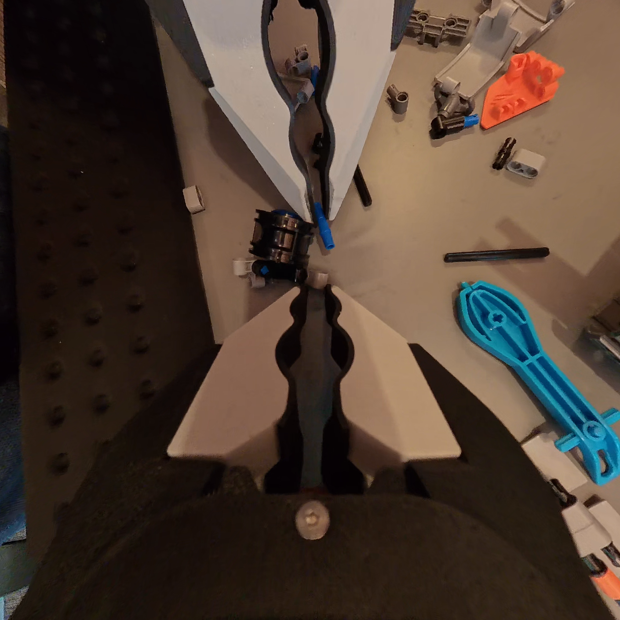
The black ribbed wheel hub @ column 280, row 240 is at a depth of 5.4 in.
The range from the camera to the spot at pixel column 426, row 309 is 5.8 in.
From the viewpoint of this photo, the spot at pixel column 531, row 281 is 5.6 in away.
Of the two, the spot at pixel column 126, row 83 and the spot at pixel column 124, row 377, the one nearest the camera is the spot at pixel column 124, row 377.
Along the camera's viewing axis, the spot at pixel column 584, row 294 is 5.4 in out.
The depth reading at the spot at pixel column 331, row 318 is 5.0 in.
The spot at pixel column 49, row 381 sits 5.7 in from the camera.
